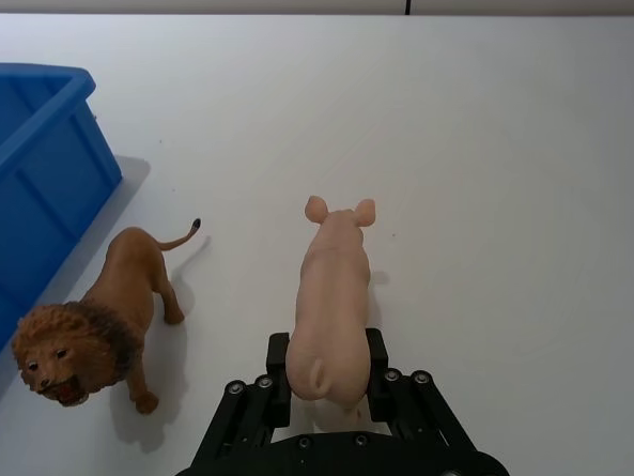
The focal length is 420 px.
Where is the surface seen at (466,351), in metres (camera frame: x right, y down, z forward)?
(0.069, 0.052, 0.194)

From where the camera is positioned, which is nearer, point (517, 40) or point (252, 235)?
point (252, 235)

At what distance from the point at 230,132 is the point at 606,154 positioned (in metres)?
0.255

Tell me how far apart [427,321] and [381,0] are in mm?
347

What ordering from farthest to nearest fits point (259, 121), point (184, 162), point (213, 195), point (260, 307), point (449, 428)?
point (259, 121), point (184, 162), point (213, 195), point (260, 307), point (449, 428)

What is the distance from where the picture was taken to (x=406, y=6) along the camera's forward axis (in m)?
0.416

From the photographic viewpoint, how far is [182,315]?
0.694 ft

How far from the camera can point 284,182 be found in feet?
0.896

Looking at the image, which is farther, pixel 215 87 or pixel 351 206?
pixel 215 87

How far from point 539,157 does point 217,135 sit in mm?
222

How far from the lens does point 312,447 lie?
109 millimetres

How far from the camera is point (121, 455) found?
0.172 m

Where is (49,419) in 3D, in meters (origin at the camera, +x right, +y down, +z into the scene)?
(-0.118, 0.080, 0.182)

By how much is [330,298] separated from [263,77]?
10.21 inches

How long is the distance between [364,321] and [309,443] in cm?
5.8

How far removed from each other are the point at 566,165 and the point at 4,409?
33.3 cm

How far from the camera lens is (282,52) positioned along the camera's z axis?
0.381 metres

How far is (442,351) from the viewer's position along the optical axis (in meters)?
0.195

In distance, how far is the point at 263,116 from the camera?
1.054ft

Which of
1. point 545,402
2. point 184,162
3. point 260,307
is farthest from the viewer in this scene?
point 184,162

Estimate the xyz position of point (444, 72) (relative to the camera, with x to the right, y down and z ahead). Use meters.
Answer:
(0.104, -0.136, 0.344)

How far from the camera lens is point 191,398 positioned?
0.610 ft

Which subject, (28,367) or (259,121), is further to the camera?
(259,121)
